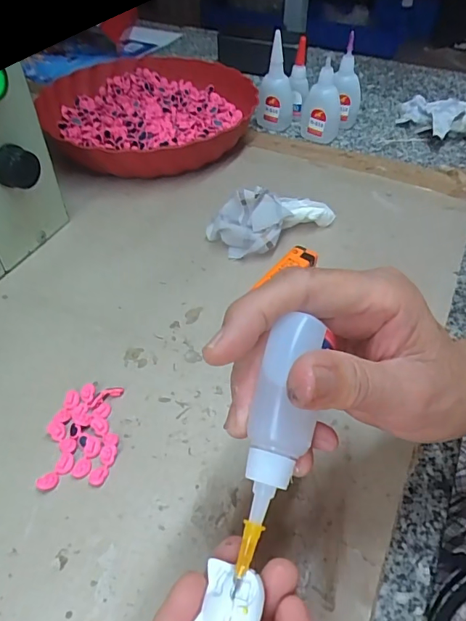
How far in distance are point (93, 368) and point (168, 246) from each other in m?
0.140

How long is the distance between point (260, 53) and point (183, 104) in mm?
188

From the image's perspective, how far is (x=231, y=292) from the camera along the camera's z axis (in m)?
0.367

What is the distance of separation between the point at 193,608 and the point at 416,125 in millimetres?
582

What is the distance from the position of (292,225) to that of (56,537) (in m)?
0.296

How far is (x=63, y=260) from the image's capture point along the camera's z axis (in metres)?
0.400

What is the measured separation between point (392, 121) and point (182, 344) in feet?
1.483

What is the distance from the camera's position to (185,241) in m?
0.414

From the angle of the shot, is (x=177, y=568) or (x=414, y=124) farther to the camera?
(x=414, y=124)

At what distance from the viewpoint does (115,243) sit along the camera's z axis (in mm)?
416

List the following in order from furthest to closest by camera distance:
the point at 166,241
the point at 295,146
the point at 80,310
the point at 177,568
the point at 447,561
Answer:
the point at 295,146
the point at 166,241
the point at 80,310
the point at 447,561
the point at 177,568

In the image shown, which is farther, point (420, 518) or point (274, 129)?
point (274, 129)

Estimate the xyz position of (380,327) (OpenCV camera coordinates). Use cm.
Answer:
(5.8, 0.7, 18.0)

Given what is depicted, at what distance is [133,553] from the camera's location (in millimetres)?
236

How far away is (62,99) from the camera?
56.3 cm

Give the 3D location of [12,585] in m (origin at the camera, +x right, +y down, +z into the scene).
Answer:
(-0.109, 0.136, 0.227)

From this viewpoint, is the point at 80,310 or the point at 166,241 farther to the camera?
the point at 166,241

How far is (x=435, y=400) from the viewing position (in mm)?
176

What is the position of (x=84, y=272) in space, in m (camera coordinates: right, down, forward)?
(-0.126, -0.032, 0.391)

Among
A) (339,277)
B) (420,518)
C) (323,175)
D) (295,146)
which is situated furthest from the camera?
(295,146)

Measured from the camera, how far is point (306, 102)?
58.2 cm

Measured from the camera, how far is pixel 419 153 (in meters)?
0.542

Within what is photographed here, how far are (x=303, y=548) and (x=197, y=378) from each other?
0.123 m
